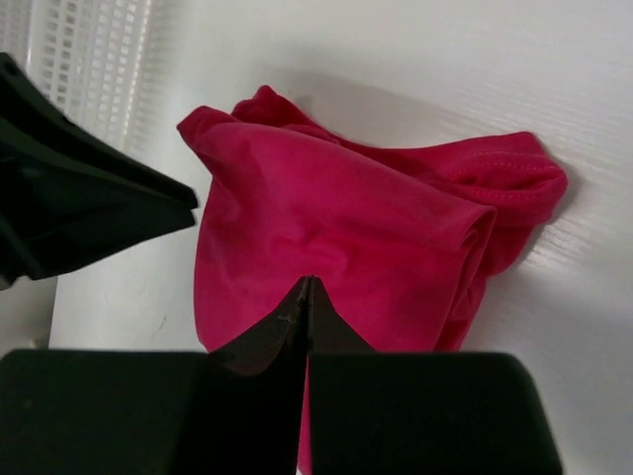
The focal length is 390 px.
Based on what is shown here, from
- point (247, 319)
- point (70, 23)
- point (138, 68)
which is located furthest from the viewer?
point (138, 68)

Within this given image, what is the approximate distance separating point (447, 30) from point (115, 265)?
453mm

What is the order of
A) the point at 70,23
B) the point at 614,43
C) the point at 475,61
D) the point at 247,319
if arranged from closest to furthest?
the point at 614,43 < the point at 475,61 < the point at 247,319 < the point at 70,23

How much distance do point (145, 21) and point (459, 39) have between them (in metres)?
0.367

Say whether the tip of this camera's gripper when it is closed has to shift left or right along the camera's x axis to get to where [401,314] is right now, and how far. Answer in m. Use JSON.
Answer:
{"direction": "right", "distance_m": 0.040}

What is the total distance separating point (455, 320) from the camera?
0.182 meters

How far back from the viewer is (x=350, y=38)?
24.5cm

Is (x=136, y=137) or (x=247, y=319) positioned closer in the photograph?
(x=247, y=319)

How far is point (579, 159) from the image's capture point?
16.7cm

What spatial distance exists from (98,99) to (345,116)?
1.010 ft

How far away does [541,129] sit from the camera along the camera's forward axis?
17.7 centimetres

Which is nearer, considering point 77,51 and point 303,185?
point 303,185

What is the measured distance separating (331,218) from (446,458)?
0.518 feet

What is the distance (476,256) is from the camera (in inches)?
6.29

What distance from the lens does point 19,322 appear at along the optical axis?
2.208 ft

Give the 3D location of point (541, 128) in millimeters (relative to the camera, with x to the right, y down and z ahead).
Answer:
(99, -49, 177)

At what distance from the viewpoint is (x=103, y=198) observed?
0.198 meters

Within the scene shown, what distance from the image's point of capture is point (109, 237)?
21.1cm

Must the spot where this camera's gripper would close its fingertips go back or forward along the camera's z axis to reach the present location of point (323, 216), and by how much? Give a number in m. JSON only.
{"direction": "forward", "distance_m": 0.038}

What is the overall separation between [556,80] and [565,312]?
104 millimetres

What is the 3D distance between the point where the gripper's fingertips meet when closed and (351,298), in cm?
4.6

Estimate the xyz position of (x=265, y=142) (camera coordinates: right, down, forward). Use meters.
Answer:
(-0.031, -0.048, 0.203)

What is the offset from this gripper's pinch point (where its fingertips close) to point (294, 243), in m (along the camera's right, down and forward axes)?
(-0.011, -0.014, 0.060)

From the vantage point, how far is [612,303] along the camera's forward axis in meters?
0.160

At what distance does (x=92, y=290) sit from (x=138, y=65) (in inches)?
12.04

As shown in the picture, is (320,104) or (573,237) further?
(320,104)

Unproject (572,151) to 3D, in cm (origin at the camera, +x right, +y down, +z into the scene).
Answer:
(10.9, -3.6, 16.9)
